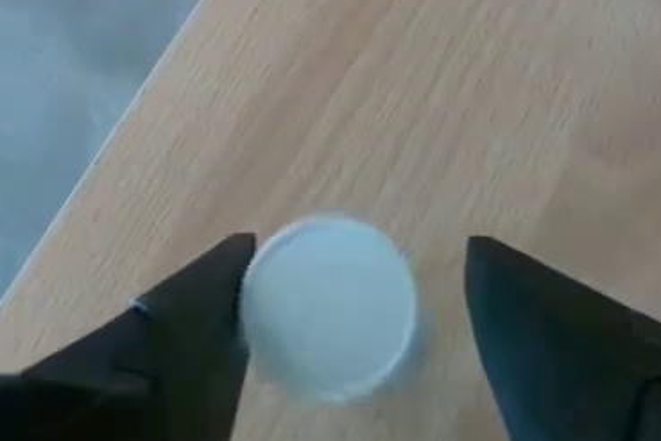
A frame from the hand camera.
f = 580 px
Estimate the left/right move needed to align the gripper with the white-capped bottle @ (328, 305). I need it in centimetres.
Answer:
0.9 cm to the left
